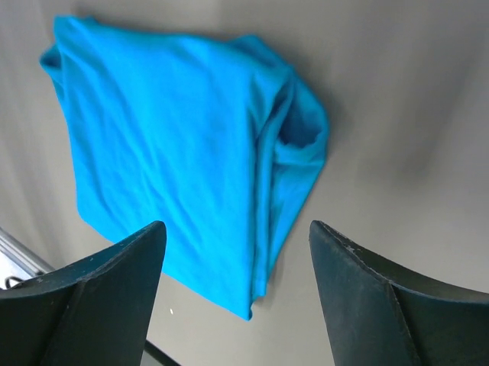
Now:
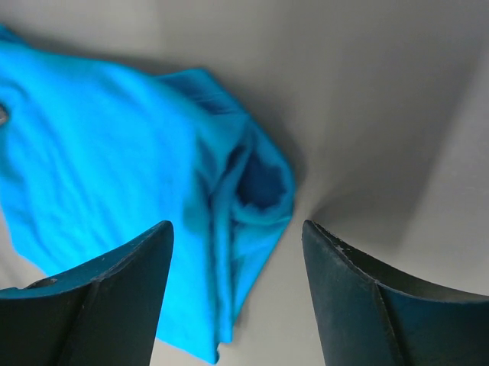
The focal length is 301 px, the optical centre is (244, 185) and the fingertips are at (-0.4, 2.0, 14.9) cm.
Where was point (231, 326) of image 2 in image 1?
[265, 278]
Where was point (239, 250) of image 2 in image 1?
[278, 196]
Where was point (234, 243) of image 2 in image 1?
[274, 188]
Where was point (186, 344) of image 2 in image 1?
[222, 297]
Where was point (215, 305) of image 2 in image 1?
[253, 252]
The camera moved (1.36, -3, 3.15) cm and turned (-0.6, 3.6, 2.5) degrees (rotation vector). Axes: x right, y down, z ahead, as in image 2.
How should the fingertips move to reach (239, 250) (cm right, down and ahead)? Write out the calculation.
Match in image 1: (278, 196)
Lens distortion: small
Without the rotation = (278, 196) rotated by (0.6, -3.6, -2.5) degrees = (259, 192)
Parallax in y = 192 - 250 = -58 px
Pixels from centre = 192 - 185 = 7 px
Depth = (focal length · move down - pixels from centre · move ahead) / parallax = (301 · (-3) - 7 · 3.15) / (-58) = (-903 - 22.05) / (-58) = -925.05 / (-58) = 15.9 cm
Right of the camera = (x - centre x) · depth / focal length = (239 - 244) · 15.9 / 301 = -0.3 cm
Down from the camera = (y - centre y) · depth / focal length = (250 - 185) · 15.9 / 301 = 3.4 cm
From the fingertips = (right, down, depth) - fingertips = (-0.3, 3.4, 15.9) - (-0.4, 2.0, 14.9) = (0.1, 1.4, 1.0) cm
If I closed now, would that point be between the fingertips? maybe
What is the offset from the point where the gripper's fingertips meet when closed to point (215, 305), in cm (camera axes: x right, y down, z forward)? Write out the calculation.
Match in image 1: (253, 252)
Lens distortion: small
Without the rotation = (253, 252) rotated by (0.6, -3.6, -2.5) degrees = (237, 249)
Parallax in y = 249 - 305 = -56 px
Pixels from centre = 249 - 185 = 64 px
Depth = (focal length · move down - pixels from centre · move ahead) / parallax = (301 · (-3) - 64 · 3.15) / (-56) = (-903 - 201.6) / (-56) = -1104.6 / (-56) = 19.7 cm
Right of the camera = (x - centre x) · depth / focal length = (215 - 244) · 19.7 / 301 = -1.9 cm
Down from the camera = (y - centre y) · depth / focal length = (305 - 185) · 19.7 / 301 = 7.9 cm
From the fingertips = (right, down, depth) - fingertips = (-1.9, 7.9, 19.7) - (-0.4, 2.0, 14.9) = (-1.5, 5.9, 4.8) cm
If I closed now, would that point be between the fingertips? no
